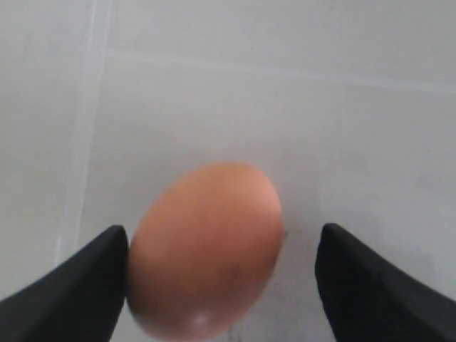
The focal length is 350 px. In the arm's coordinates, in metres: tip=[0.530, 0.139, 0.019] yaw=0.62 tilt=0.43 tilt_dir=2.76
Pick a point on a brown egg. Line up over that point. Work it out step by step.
Brown egg: pixel (206, 242)
Going straight down, the gripper lands at: (225, 249)
Offset right in the picture ≈ 0.000 m
Offset up in the picture ≈ 0.007 m
Picture right, in the arm's axes = (cos(yaw), sin(yaw)) = (cos(0.62), sin(0.62)) = (0.814, 0.581)
Picture up, in the arm's axes = (-sin(yaw), cos(yaw)) = (-0.581, 0.814)
Move = offset right · picture right + offset up · picture up = 0.000 · (0.814, 0.581) + 0.007 · (-0.581, 0.814) = (-0.004, 0.006) m
Goal = tip + move = (0.530, 0.139) + (-0.004, 0.006) = (0.526, 0.145) m
Distance to move = √((-0.004)² + 0.006²) = 0.007 m
Lined up already (within 0.02 m)? 0.007 < 0.02, so yes
